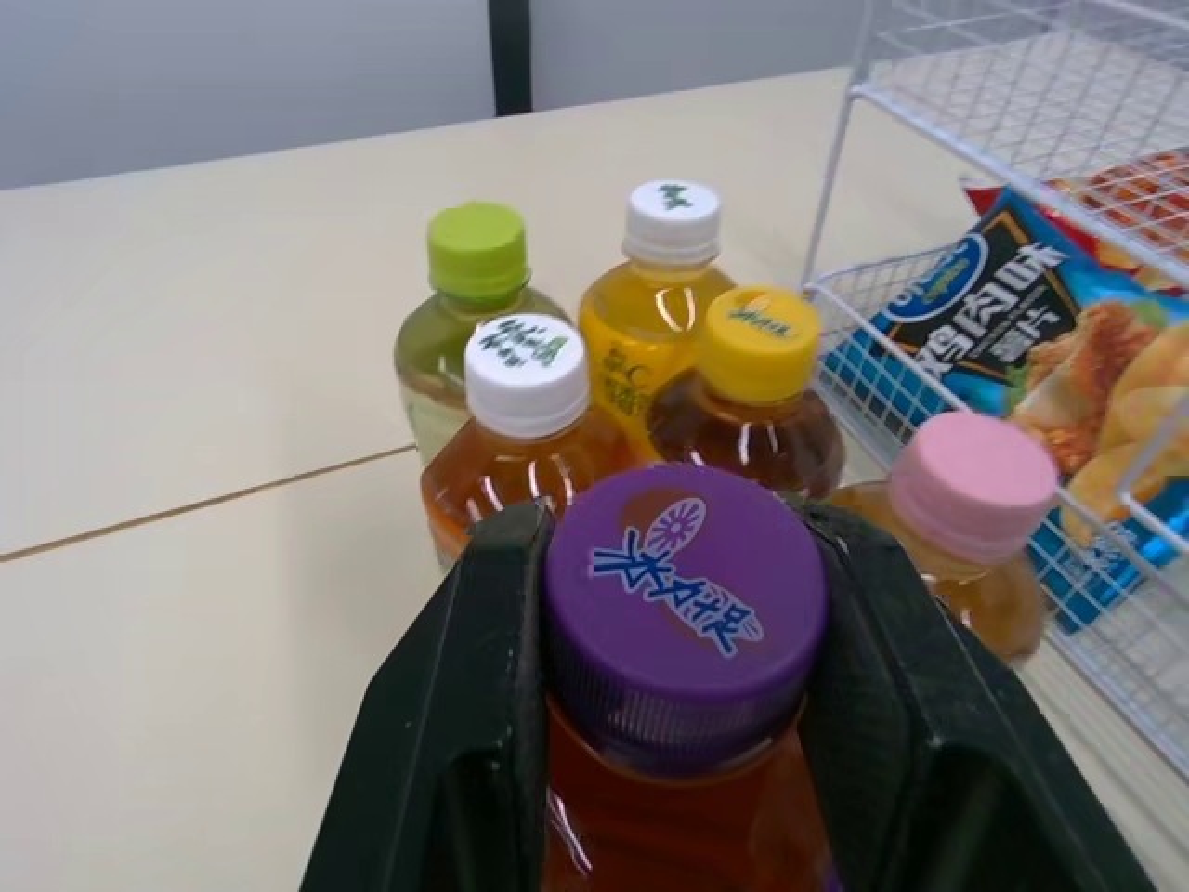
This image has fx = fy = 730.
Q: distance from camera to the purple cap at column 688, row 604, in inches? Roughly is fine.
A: 3 in
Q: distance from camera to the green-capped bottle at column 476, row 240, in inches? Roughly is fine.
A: 8 in
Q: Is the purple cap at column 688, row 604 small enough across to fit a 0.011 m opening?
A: No
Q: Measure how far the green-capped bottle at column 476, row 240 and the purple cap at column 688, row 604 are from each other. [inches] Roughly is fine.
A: 7 in
